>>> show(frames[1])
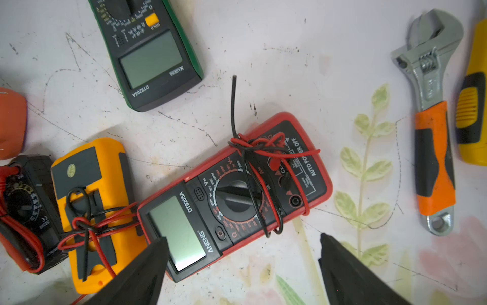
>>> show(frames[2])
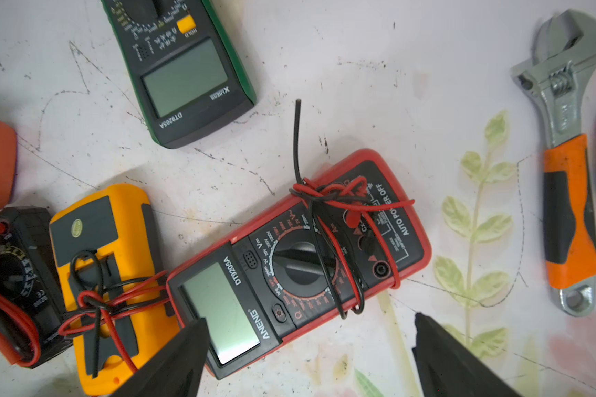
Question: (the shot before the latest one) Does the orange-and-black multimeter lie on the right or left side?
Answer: Left

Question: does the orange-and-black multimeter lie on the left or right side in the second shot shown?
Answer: Left

